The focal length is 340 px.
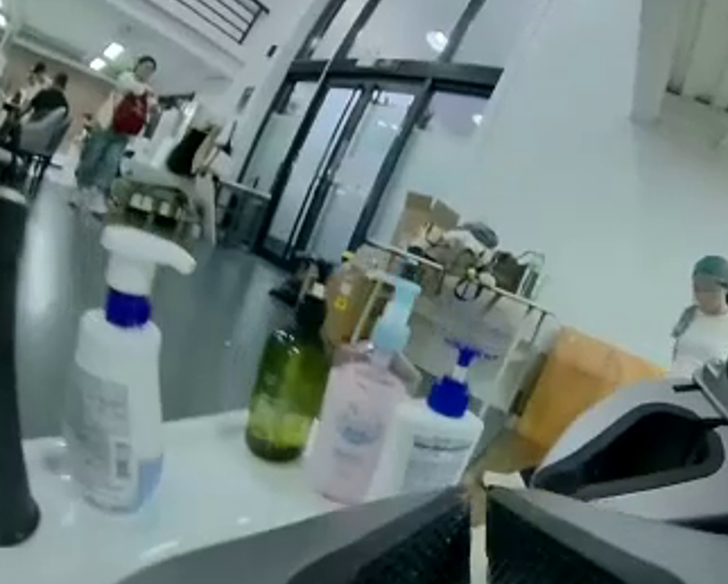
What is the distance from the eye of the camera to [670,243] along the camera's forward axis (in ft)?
5.37

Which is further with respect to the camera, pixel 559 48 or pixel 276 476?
pixel 559 48

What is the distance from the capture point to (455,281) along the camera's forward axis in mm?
1774

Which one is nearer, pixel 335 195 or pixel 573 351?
pixel 573 351

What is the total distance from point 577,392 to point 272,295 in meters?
2.44

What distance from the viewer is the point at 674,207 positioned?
1.63 metres

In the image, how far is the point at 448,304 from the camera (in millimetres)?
2203

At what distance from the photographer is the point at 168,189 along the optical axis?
390.6 cm

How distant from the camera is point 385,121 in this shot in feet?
11.86

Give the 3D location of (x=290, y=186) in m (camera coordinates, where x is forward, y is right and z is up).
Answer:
(4.343, -0.932, 1.288)

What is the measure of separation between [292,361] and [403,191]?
3254mm

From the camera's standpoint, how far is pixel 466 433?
0.24 meters

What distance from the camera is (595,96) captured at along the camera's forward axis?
202.4 centimetres

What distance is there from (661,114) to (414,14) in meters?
3.26

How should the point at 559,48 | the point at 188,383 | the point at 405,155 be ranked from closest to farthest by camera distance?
the point at 188,383
the point at 559,48
the point at 405,155

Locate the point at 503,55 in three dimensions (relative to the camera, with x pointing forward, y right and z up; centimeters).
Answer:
(287.9, 121.2, 239.8)

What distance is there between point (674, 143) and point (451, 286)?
192.6 centimetres

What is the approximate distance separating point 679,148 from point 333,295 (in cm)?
258.9

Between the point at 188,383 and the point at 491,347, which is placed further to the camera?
the point at 491,347

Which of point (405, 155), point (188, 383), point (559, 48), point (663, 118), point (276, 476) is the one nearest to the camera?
point (276, 476)

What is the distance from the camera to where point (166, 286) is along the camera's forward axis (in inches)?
88.25

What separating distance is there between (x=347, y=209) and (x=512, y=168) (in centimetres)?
186.8

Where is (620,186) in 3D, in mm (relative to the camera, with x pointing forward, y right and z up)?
(1872, 1698, 782)
